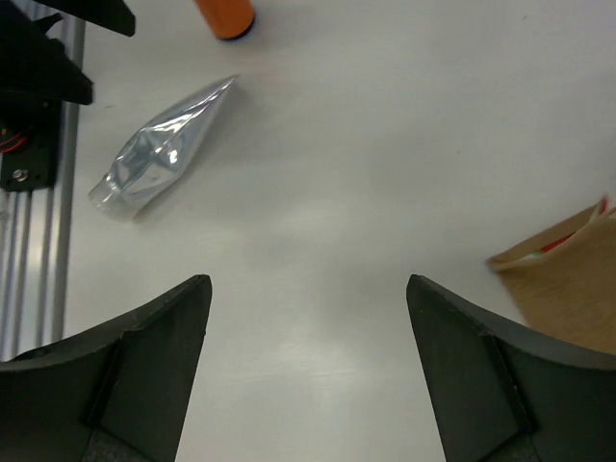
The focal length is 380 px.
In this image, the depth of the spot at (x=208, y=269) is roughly 385 mm.
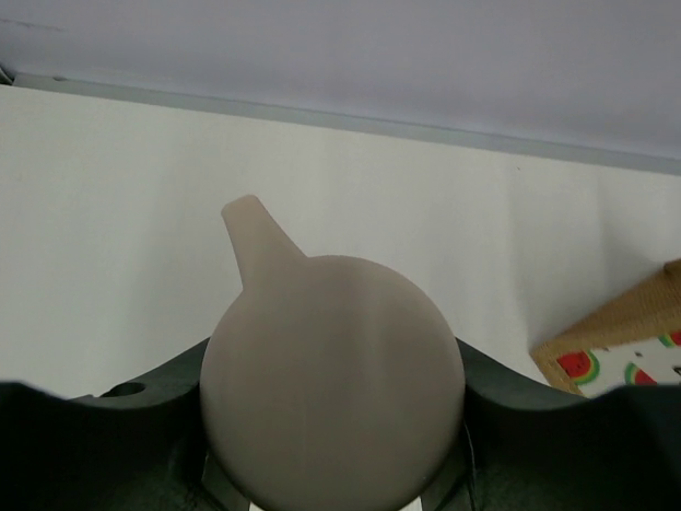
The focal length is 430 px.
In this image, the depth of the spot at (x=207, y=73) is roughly 338 mm.
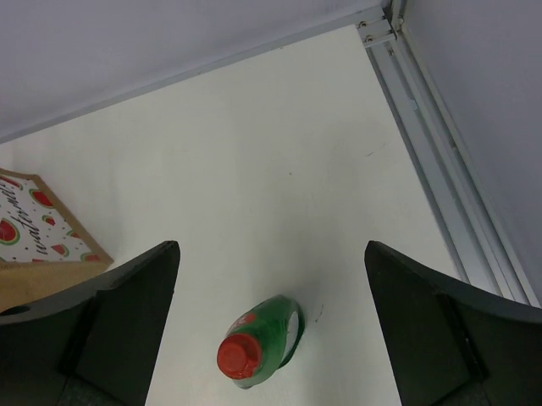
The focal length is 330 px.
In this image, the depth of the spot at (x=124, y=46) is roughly 486 mm.
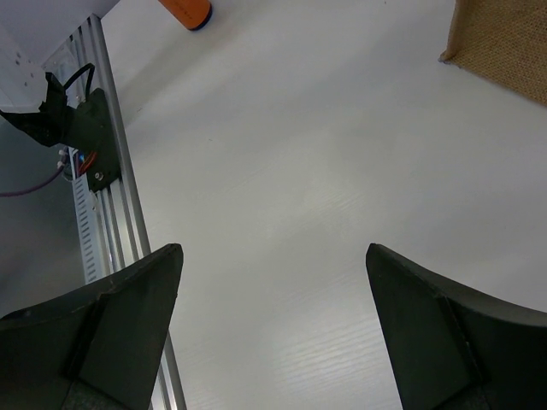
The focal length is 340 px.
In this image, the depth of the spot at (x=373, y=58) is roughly 384 mm.
